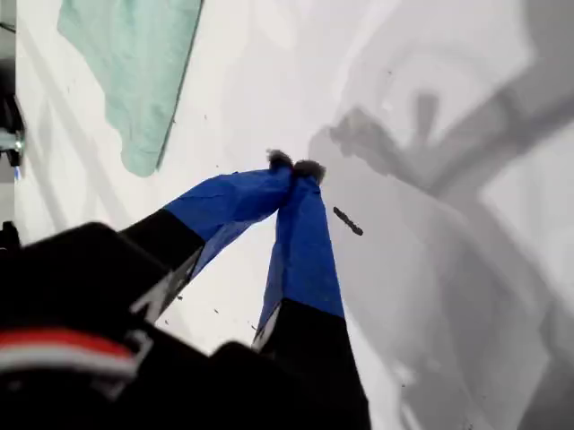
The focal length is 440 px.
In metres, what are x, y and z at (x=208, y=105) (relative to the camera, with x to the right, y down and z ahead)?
(-0.044, -0.064, 0.256)

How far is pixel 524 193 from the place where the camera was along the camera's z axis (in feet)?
0.47

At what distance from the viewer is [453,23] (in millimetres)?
150

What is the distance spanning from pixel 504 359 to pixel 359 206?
3.12 inches

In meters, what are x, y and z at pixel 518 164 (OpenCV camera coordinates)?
(0.076, -0.016, 0.143)

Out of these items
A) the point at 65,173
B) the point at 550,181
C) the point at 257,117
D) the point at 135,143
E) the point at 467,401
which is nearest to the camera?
the point at 550,181

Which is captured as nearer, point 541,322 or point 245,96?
point 541,322

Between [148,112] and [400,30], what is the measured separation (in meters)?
0.19

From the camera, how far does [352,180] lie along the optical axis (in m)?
0.19

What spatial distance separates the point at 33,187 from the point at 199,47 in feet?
1.30

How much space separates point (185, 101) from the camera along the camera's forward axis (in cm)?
27.3

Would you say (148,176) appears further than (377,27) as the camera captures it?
Yes

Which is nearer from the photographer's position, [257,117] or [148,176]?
[257,117]

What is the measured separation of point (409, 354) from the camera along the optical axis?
0.19 metres

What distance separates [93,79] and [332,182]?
260mm

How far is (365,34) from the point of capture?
0.17m

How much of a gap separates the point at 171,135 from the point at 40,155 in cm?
29.1

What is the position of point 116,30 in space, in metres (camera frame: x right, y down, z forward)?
(-0.117, -0.129, 0.309)

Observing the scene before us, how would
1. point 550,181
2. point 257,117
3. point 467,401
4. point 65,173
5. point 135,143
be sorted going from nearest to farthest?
point 550,181 < point 467,401 < point 257,117 < point 135,143 < point 65,173

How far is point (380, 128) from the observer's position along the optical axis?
177mm

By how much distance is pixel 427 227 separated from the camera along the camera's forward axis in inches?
6.70

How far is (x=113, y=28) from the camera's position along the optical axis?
31.2 cm

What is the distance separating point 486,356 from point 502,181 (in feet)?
0.21
